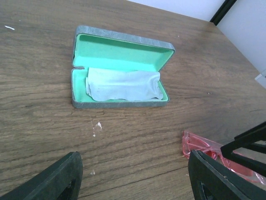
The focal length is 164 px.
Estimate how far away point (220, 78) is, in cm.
44.3
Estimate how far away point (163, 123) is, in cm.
27.4
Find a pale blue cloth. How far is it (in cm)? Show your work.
Position in the image: (122, 84)
Edge pixels: (85, 84), (159, 88)
Size in pixels = √((159 - 85)² + (88 - 84)²) = 74 px
Real size ≈ 13.2 cm
Depth = focal length · real size / size in pixels = 164 · 13.2 / 74 = 29.3 cm
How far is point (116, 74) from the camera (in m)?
0.274
